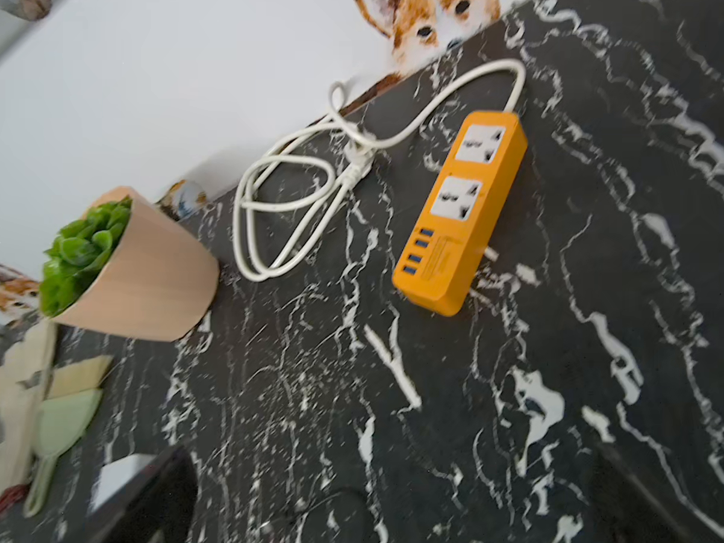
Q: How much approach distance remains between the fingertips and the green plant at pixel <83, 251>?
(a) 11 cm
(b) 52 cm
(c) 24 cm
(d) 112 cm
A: c
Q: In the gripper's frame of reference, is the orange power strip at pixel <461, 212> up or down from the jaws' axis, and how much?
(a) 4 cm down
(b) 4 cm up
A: a
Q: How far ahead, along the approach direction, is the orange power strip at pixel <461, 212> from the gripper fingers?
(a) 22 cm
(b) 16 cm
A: a
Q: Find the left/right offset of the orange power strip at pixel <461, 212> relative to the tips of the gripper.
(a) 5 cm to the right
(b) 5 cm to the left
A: a
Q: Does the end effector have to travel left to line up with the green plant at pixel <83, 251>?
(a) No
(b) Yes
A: b
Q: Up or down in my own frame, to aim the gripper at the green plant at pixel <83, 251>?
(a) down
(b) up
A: a
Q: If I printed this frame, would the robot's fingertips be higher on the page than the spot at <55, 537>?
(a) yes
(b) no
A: a
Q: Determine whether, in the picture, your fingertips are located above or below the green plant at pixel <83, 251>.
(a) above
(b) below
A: b
